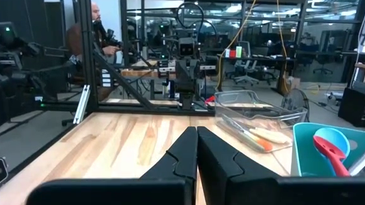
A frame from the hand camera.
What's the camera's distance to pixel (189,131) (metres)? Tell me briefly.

About 0.10 m from the camera.

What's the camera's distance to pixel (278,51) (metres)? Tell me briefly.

About 4.15 m from the camera.

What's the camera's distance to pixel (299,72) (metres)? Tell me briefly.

About 4.28 m from the camera.

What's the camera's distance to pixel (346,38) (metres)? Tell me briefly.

About 4.22 m from the camera.

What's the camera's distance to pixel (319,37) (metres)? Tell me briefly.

About 4.19 m from the camera.

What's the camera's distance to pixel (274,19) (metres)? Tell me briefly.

About 4.05 m from the camera.

